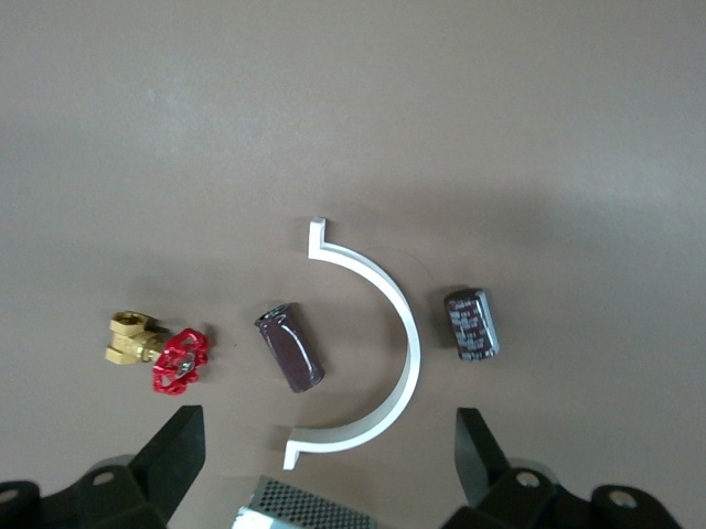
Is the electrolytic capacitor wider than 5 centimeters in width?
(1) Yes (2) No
2

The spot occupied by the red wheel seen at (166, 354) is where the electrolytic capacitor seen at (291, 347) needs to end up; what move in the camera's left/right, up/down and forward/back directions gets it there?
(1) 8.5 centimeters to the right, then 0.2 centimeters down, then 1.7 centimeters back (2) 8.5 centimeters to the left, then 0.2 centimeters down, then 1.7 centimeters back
2

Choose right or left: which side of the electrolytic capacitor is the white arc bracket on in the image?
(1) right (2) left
1

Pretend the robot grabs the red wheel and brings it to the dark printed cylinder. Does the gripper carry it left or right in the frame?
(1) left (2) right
2

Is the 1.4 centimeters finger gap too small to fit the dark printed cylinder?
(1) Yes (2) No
1

